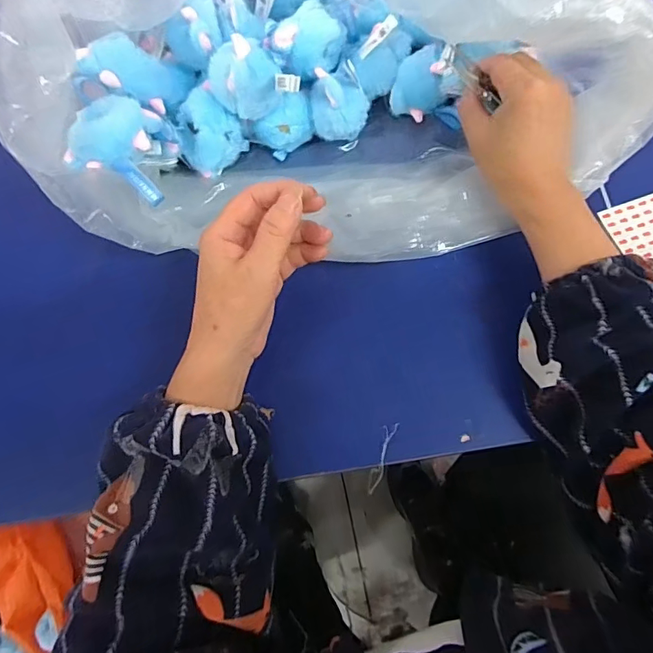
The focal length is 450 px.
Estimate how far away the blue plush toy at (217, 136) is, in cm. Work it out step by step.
Edges: (179, 107), (234, 164)
Real span ≈ 6.5 cm
Span in pixels = √((234 − 179)² + (164 − 107)²) = 79 px
Distance from the camera = focal length × real span ÷ span in pixels = 450 × 6.5 ÷ 79 = 37.0 cm
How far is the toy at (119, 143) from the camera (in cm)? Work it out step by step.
Edges: (82, 108), (158, 204)
Real span ≈ 9.0 cm
Span in pixels = √((158 − 82)² + (204 − 108)²) = 122 px
Distance from the camera = focal length × real span ÷ span in pixels = 450 × 9.0 ÷ 122 = 33.2 cm
